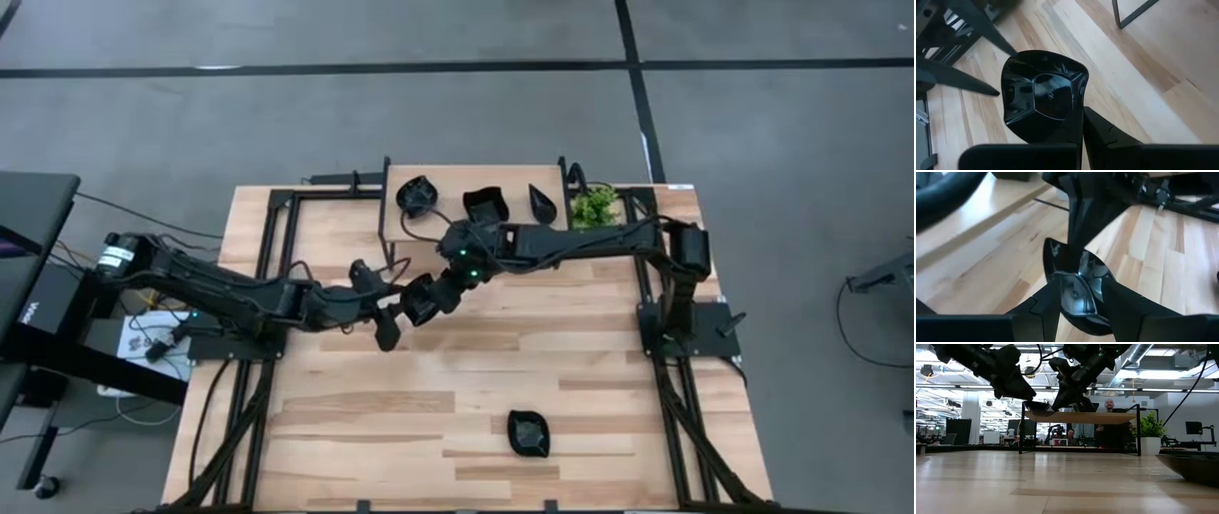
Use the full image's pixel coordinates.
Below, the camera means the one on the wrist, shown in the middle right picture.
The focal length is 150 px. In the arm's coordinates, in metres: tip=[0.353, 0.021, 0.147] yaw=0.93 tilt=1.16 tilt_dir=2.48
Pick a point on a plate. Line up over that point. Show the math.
Plate: at (1076, 290)
Where the gripper would land: (1079, 302)
Error right in the image: about -0.001 m
Error up in the image: about 0.013 m
Image right, in the arm's axes = (cos(yaw), sin(yaw)) = (cos(0.93), sin(0.93)) = (0.598, 0.802)
Image up, in the arm's axes = (-sin(yaw), cos(yaw)) = (-0.802, 0.598)
Move = error right * image right + error up * image up = -0.001 * (0.598, 0.802) + 0.013 * (-0.802, 0.598) = (-0.011, 0.007) m
Target = tip + move = (0.353, 0.021) + (-0.011, 0.007) = (0.342, 0.028) m
Length of the move = sqrt((-0.011)^2 + 0.007^2) = 0.013 m
Lined up to begin with (within 0.02 m)? 0.013 < 0.02, so yes
